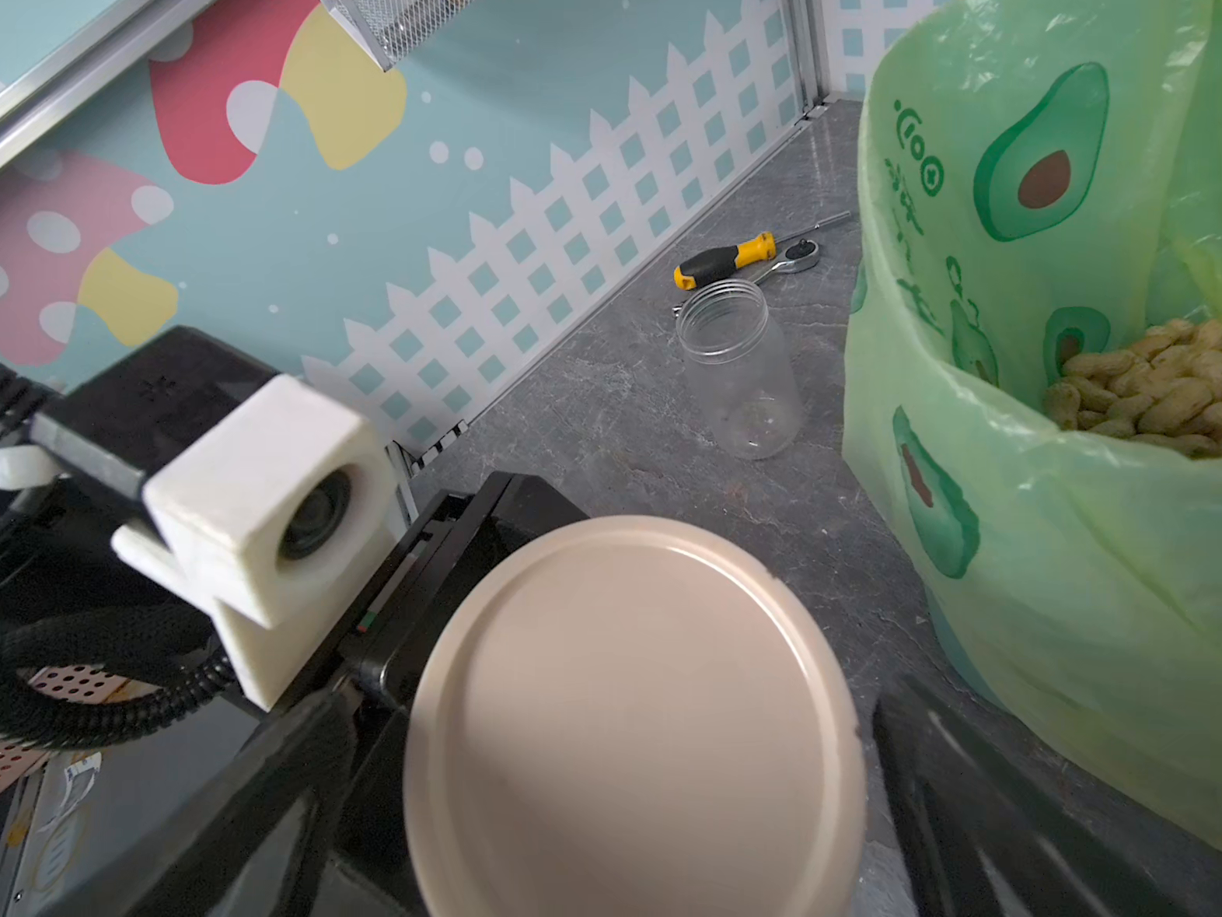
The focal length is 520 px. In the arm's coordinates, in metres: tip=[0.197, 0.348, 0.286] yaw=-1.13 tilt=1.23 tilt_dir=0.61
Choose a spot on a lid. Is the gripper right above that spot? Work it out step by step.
Lid: pixel (635, 712)
Where the gripper would land: (610, 737)
Offset right in the image ≈ 0.005 m
Offset up in the image ≈ 0.003 m
Image right, in the arm's axes = (cos(yaw), sin(yaw)) = (cos(-1.13), sin(-1.13)) = (0.427, -0.904)
Image up, in the arm's axes = (-sin(yaw), cos(yaw)) = (0.904, 0.427)
Move = offset right × image right + offset up × image up = 0.005 × (0.427, -0.904) + 0.003 × (0.904, 0.427) = (0.005, -0.003) m
New position = tip + move = (0.197, 0.348) + (0.005, -0.003) = (0.202, 0.345) m
Length of the move = √(0.005² + (-0.003)²) = 0.006 m
Lined up (within 0.02 m)? 0.006 < 0.02, so yes
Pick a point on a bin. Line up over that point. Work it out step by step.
Bin: pixel (1112, 607)
Where the gripper would land: (610, 737)
Offset right in the image ≈ 0.103 m
Offset up in the image ≈ 0.029 m
Image right, in the arm's axes = (cos(yaw), sin(yaw)) = (cos(-1.13), sin(-1.13)) = (0.427, -0.904)
Image up, in the arm's axes = (-sin(yaw), cos(yaw)) = (0.904, 0.427)
Move = offset right × image right + offset up × image up = 0.103 × (0.427, -0.904) + 0.029 × (0.904, 0.427) = (0.070, -0.081) m
New position = tip + move = (0.197, 0.348) + (0.070, -0.081) = (0.267, 0.267) m
Length of the move = √(0.070² + (-0.081)²) = 0.107 m
Lined up before the move (within 0.02 m)? 0.107 ≥ 0.02, so no
